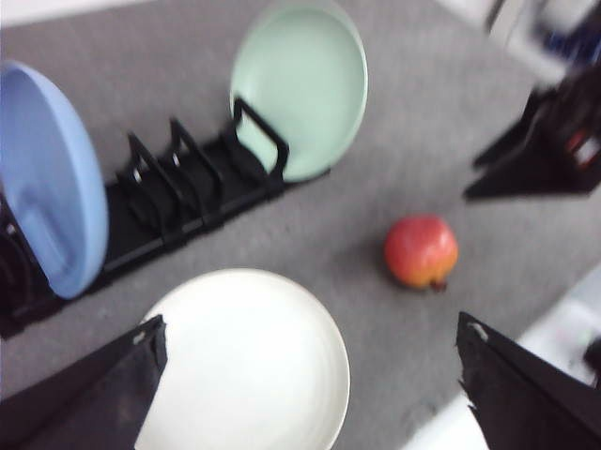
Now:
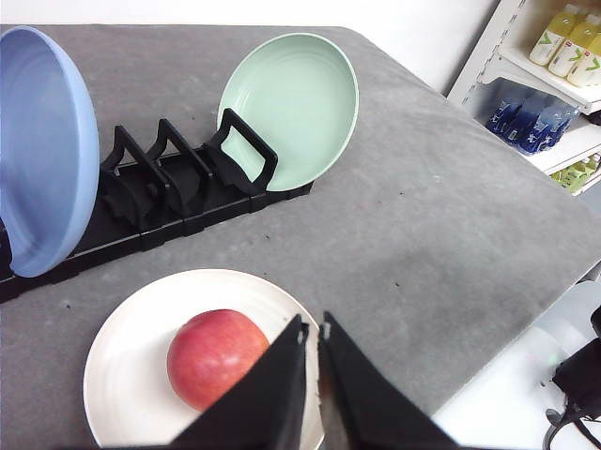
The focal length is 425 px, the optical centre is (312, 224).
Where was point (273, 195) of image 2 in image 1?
[291, 182]
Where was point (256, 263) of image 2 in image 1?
[276, 257]
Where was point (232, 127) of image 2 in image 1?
[244, 114]
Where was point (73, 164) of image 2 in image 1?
[78, 209]
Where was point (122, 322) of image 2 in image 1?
hidden
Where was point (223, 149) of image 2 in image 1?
[238, 135]
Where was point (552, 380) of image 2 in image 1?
[583, 359]
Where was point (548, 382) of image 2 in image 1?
[580, 361]
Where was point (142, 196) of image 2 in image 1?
[163, 198]
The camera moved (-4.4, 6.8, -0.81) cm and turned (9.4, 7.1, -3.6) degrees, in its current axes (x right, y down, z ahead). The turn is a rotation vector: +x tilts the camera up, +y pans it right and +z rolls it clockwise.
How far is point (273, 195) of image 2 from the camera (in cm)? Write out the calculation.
In image 1: (291, 182)
Lens distortion: small
Without the rotation = (291, 182) rotated by (-9.4, -7.1, 3.6) degrees = (238, 249)
Parallax in y = 249 - 195 = 54 px
Pixels from centre = 249 - 224 = 25 px
Depth = (focal length · move down - pixels from centre · move ahead) / parallax = (425 · 6.8 - 25 · (-0.81)) / 54 = (2890 - (-20.25)) / 54 = 2910.25 / 54 = 53.9 cm
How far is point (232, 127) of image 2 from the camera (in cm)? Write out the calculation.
In image 1: (244, 114)
Lens distortion: small
Without the rotation = (244, 114) rotated by (-9.4, -7.1, 3.6) degrees = (196, 178)
Parallax in y = 178 - 127 = 51 px
Pixels from centre = 178 - 224 = -46 px
Depth = (focal length · move down - pixels from centre · move ahead) / parallax = (425 · 6.8 - (-46) · (-0.81)) / 51 = (2890 - 37.26) / 51 = 2852.74 / 51 = 55.9 cm
